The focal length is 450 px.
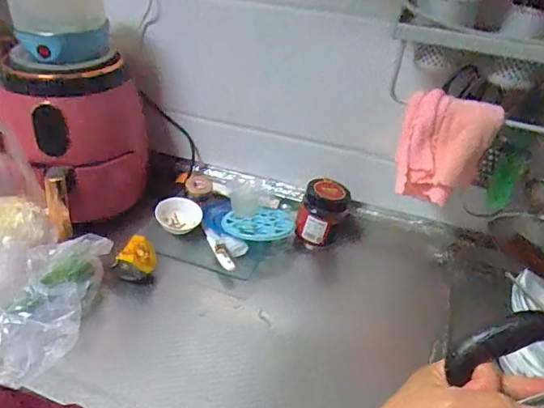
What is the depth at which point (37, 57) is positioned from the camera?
783 millimetres

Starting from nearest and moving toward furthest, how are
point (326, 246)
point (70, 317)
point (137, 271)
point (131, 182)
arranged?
point (70, 317) → point (137, 271) → point (326, 246) → point (131, 182)

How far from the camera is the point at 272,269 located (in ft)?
2.65

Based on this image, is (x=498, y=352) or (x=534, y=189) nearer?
(x=498, y=352)

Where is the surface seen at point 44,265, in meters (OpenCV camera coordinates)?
(-0.356, 0.097, 0.707)

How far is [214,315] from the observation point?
0.74 metres

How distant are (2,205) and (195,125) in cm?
41.7

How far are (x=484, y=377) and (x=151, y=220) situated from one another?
70.6 centimetres

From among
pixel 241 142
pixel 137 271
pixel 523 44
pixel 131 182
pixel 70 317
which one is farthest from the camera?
pixel 131 182

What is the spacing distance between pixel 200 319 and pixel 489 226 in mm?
519

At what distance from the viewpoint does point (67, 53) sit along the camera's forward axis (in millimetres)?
744

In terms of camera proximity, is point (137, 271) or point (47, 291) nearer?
point (47, 291)

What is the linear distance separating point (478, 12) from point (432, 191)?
23.8 centimetres

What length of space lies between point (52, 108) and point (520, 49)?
2.309 ft

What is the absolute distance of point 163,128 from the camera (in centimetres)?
100.2

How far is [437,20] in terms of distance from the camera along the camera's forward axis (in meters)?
0.60

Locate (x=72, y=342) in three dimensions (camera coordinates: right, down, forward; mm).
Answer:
(-291, 201, 658)

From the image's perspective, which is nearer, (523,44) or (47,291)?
(523,44)

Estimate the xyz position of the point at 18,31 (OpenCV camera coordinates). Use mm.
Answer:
(-435, -296, 772)

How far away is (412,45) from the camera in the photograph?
0.60 m

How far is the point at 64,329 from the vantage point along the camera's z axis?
64.4 cm

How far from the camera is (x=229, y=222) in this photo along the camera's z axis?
86.8cm

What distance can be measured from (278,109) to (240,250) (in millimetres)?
447
